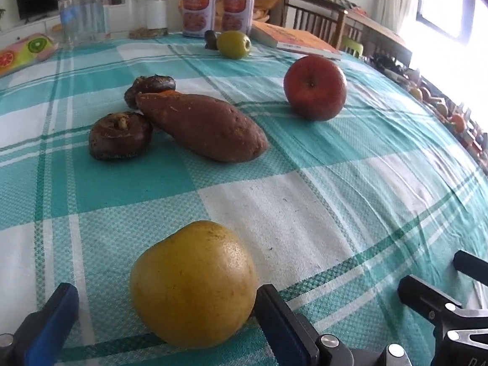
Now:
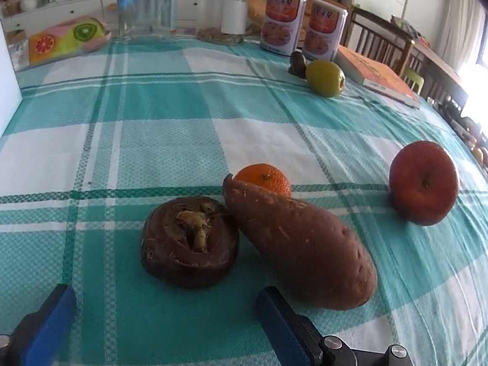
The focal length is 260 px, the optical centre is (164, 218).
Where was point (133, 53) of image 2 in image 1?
[77, 56]
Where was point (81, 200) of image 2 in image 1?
[48, 139]
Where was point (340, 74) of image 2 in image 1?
[245, 38]
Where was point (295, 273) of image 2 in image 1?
[191, 134]
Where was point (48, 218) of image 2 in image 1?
[26, 152]
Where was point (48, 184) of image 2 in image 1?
[24, 137]
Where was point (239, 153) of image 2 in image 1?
hidden
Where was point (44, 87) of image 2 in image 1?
[10, 89]
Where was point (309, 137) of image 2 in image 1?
[215, 82]
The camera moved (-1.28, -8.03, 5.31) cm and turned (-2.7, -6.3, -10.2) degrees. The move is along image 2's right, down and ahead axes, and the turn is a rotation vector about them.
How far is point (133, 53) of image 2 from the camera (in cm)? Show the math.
Match in image 1: (77, 56)
Lens distortion: too large to triangulate
Depth by eye ~ 29.3 cm
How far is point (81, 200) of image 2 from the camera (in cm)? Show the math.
Match in image 1: (48, 139)
Lens distortion: too large to triangulate
Depth by eye ~ 14.9 cm
